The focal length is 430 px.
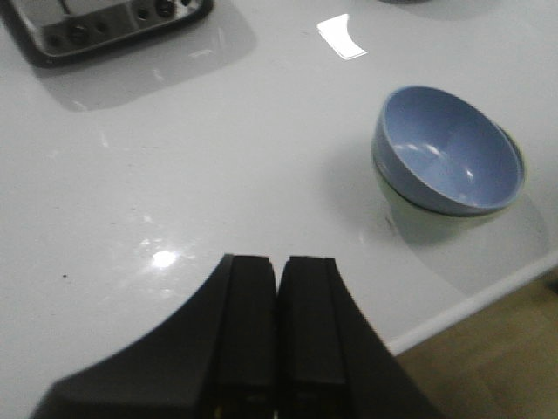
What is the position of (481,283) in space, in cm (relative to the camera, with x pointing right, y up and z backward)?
(17.6, -8.1, -37.6)

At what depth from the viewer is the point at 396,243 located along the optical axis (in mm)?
402

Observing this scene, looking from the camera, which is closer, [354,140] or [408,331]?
[408,331]

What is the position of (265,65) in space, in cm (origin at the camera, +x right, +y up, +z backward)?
(-1.9, 16.5, -56.5)

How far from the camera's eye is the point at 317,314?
0.294 feet

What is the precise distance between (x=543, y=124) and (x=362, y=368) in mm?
500

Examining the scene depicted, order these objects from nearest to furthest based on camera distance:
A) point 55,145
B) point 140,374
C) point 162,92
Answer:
point 140,374 → point 55,145 → point 162,92

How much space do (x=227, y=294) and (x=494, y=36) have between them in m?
0.604

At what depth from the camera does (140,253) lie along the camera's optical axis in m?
0.412

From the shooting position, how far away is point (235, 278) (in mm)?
102

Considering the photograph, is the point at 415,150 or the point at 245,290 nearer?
the point at 245,290

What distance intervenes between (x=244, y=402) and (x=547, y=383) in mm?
1217

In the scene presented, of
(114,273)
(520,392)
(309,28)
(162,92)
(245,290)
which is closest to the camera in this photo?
(245,290)

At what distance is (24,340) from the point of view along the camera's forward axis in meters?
0.369

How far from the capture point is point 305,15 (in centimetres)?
62.3

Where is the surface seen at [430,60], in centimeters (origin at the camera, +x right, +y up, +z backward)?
(19.2, 16.5, -55.0)

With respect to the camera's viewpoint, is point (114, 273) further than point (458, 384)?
No

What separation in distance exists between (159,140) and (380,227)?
0.267 meters

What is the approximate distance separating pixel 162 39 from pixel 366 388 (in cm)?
61.6

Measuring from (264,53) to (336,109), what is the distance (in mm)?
143

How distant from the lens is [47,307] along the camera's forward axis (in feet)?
1.266

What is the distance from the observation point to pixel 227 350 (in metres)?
0.079

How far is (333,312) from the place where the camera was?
91 millimetres
